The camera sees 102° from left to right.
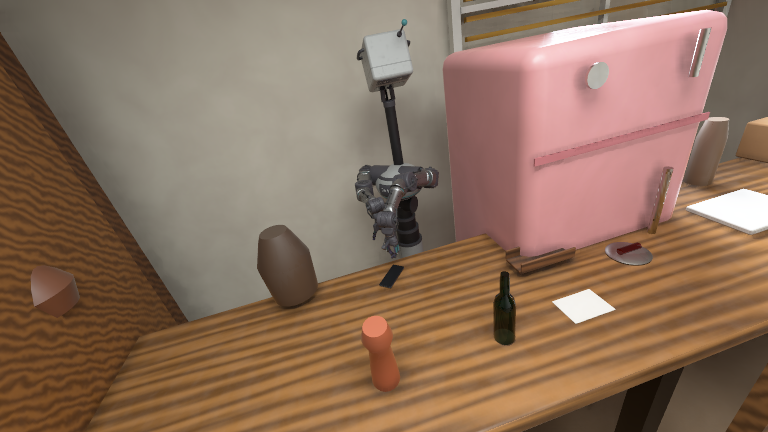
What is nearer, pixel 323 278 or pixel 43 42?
pixel 43 42

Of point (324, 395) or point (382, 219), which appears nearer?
point (324, 395)

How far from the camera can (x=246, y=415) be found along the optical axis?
86.2cm

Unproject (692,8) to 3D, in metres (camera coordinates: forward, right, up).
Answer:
(1.988, 1.953, 1.313)

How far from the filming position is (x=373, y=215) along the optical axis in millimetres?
1308

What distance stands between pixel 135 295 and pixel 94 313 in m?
0.22

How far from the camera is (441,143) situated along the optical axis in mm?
2063

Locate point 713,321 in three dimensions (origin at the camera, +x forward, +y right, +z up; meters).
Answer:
(0.866, 0.909, -0.291)

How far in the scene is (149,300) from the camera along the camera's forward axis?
1.34 metres

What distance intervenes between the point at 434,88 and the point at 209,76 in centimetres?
123.2

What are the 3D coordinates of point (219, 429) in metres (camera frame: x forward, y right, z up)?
(0.841, -0.441, -0.572)

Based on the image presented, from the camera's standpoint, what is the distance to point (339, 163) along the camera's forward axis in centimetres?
195.2

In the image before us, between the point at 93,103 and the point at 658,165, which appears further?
the point at 93,103

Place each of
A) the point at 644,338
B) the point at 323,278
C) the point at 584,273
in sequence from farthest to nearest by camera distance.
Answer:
the point at 323,278 > the point at 584,273 > the point at 644,338

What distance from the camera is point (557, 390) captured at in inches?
30.67

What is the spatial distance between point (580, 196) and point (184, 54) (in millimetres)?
1867

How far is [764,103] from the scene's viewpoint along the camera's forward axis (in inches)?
82.38

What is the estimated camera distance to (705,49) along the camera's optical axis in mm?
928

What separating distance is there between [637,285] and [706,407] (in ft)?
2.95

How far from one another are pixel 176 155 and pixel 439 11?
1643 millimetres

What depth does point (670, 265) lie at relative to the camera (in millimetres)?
1069

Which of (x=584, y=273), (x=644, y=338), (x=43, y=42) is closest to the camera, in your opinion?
(x=644, y=338)

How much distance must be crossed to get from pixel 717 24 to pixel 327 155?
1.68 m
